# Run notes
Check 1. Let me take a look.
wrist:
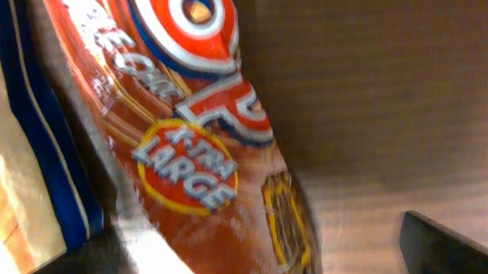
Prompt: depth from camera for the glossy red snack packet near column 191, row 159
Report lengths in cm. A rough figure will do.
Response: approx. 7 centimetres

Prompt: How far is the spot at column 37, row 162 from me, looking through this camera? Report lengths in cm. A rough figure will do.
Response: approx. 8 centimetres

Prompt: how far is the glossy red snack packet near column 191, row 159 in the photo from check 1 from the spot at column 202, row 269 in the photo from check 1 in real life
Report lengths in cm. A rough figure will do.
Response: approx. 3 centimetres

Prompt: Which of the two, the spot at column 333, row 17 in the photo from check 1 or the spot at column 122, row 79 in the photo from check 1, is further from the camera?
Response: the spot at column 333, row 17 in the photo from check 1

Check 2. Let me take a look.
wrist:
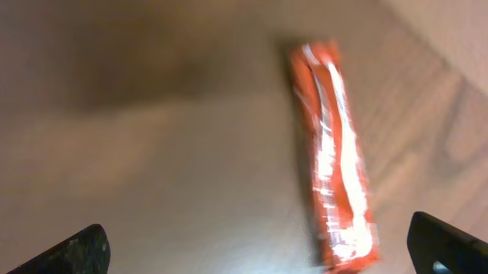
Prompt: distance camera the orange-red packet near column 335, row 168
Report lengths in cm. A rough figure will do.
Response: approx. 21 centimetres

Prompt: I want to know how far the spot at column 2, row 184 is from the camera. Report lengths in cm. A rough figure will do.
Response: approx. 18 centimetres

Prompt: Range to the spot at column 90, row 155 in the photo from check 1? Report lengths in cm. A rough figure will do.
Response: approx. 10 centimetres

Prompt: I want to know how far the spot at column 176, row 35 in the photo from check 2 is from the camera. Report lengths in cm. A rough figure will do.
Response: approx. 21 centimetres

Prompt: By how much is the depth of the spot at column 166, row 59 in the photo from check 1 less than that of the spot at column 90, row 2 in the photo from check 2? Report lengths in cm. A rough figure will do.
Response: 14 centimetres

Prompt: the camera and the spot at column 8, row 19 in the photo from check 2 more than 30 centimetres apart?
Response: nope

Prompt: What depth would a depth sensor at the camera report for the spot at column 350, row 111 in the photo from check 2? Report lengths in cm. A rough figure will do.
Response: approx. 24 centimetres

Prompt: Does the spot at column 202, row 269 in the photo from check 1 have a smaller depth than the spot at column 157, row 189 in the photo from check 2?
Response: yep

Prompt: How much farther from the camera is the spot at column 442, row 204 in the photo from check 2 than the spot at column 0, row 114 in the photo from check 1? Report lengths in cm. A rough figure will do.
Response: 17 centimetres

